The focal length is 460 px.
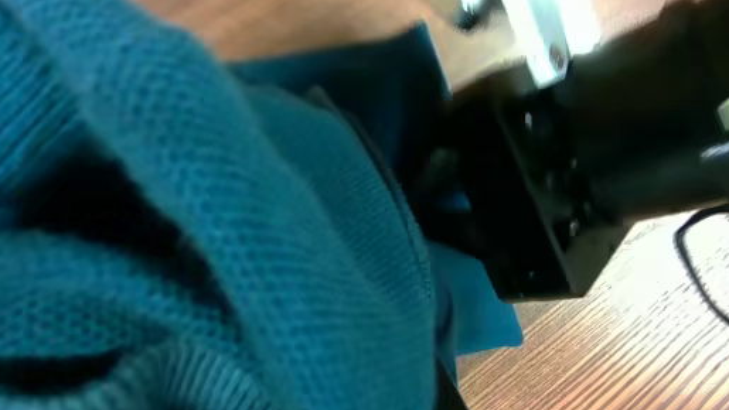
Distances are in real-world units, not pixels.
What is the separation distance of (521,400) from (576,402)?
0.034 metres

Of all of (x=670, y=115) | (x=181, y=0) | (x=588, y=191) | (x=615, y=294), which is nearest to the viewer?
(x=670, y=115)

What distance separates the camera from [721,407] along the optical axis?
0.269 metres

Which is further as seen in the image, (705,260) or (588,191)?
(705,260)

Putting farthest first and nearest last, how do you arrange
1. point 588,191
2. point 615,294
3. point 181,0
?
point 615,294, point 181,0, point 588,191

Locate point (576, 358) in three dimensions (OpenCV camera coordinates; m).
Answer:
(0.120, 0.087, 0.254)

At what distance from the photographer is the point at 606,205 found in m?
0.129

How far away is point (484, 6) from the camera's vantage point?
15.4cm

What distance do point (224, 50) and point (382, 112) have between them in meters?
0.083

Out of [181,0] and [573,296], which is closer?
[573,296]

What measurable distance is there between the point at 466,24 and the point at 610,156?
0.072 metres

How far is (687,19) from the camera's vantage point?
104 millimetres

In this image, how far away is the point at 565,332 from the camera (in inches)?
9.97

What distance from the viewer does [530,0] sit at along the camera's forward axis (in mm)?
142

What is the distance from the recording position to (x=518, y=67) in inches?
5.38

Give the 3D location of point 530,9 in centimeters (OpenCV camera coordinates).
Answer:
(5.2, -6.2, 14.1)

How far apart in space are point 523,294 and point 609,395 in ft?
0.584

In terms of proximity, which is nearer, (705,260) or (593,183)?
(593,183)

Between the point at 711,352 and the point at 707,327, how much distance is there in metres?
0.016

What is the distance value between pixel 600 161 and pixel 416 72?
0.423 feet

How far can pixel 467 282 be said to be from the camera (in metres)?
0.238

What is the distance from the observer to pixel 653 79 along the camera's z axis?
10.8 cm

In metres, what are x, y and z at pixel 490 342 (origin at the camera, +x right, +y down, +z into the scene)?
(0.067, 0.073, 0.241)
